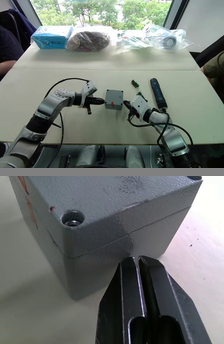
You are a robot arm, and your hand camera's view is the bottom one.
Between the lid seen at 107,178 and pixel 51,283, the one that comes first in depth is the lid seen at 107,178.
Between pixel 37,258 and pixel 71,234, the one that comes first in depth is pixel 71,234.
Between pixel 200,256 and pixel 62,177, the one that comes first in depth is pixel 62,177.
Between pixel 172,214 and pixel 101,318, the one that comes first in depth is pixel 101,318.
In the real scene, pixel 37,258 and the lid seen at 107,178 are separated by 69 millimetres, point to point.
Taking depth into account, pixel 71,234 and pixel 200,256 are 103 millimetres apart.
